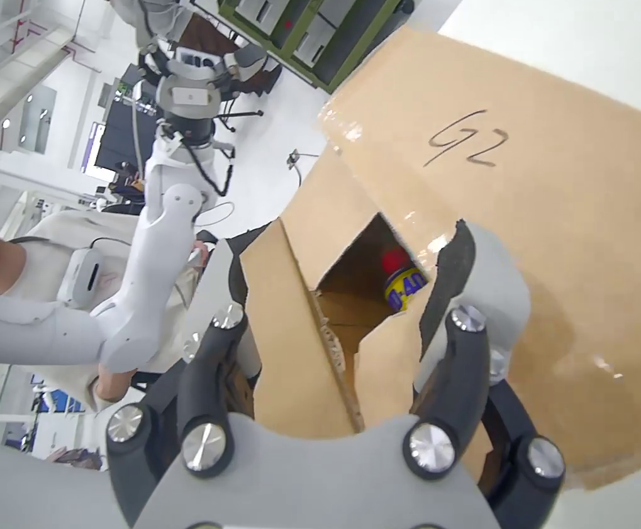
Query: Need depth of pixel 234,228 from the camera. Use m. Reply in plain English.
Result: 2.55 m.
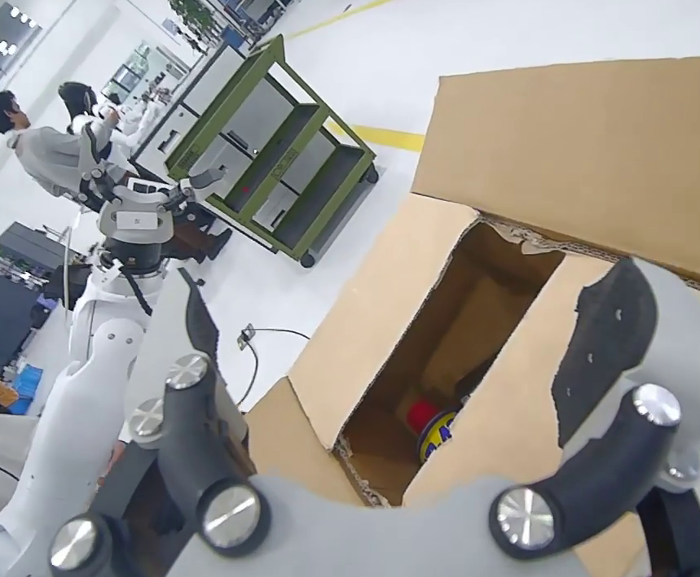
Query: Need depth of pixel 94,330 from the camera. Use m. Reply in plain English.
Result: 0.48 m.
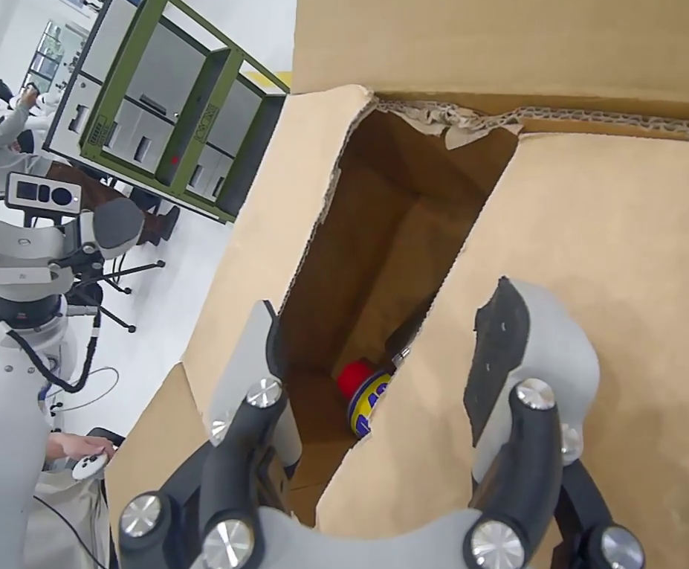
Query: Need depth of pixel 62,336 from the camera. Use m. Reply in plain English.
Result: 0.39 m.
